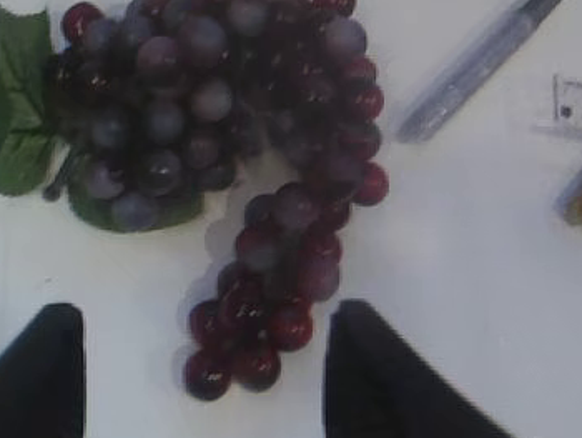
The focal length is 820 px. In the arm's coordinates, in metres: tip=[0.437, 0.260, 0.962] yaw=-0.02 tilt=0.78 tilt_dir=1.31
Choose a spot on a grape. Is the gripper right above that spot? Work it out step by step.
Grape: pixel (225, 137)
Going straight down, the gripper lands at: (74, 425)
Error right in the image ~ 0.051 m
Error up in the image ~ 0.108 m
Image right, in the arm's axes = (cos(yaw), sin(yaw)) = (cos(-0.02), sin(-0.02)) = (1.000, -0.020)
Image up, in the arm's axes = (-sin(yaw), cos(yaw)) = (0.020, 1.000)
Move = error right * image right + error up * image up = 0.051 * (1.000, -0.020) + 0.108 * (0.020, 1.000) = (0.053, 0.107) m
Target = tip + move = (0.437, 0.260) + (0.053, 0.107) = (0.490, 0.367) m
Distance to move = sqrt(0.053**2 + 0.107**2) = 0.119 m
Lined up (within 0.02 m)? 0.119 >= 0.02, so no
